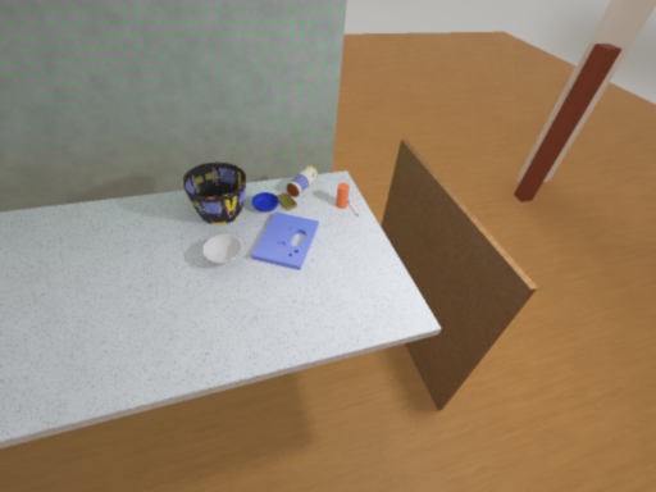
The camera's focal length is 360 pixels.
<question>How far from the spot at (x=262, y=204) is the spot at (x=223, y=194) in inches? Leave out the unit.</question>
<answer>5.2</answer>
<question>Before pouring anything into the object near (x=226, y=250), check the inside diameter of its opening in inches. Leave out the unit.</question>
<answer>3.9</answer>
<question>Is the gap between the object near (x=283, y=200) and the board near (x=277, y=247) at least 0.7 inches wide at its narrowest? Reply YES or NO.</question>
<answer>YES</answer>
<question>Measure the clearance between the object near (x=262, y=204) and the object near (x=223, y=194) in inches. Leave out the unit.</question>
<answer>1.0</answer>
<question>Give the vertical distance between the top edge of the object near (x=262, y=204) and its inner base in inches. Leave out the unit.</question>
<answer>0.8</answer>
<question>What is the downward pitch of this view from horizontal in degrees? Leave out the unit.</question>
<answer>45</answer>
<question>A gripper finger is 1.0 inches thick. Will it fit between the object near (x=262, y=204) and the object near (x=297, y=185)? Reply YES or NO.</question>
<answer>YES</answer>
